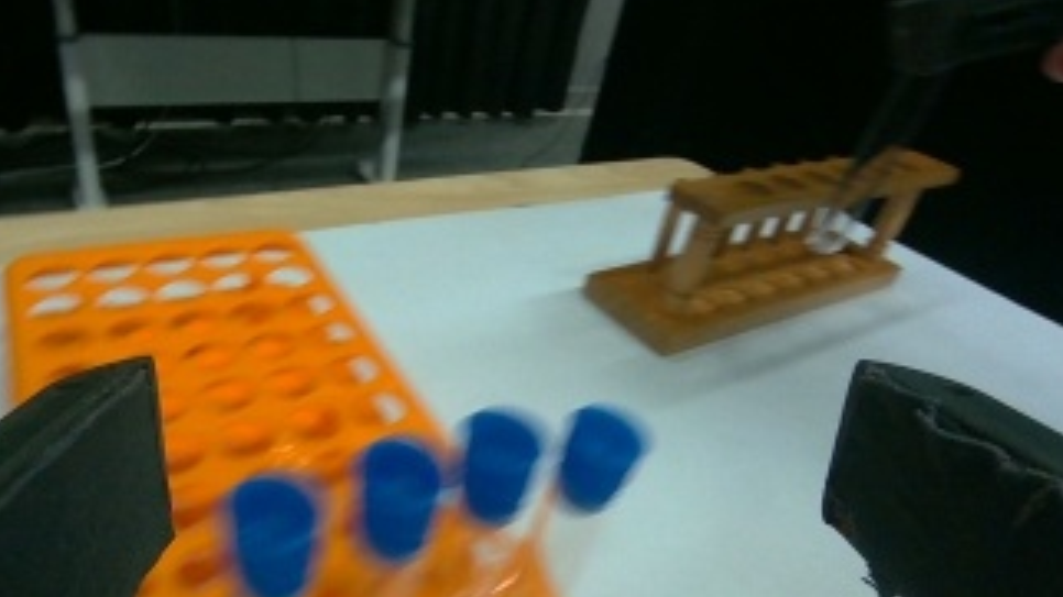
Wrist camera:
(1) What is the longest measurement of the blue cap @ (605, 440)?
Solution: 0.9 in.
(2) What's the actual width across the blue stopper @ (503, 443)?
Solution: 0.5 in.
(3) Give your best guess for how wide the blue cap @ (605, 440) is.
Solution: 0.5 in.
(4) I'm curious how long the blue stopper @ (503, 443) is.
[1] 0.8 in
[2] 0.4 in
Solution: [1]
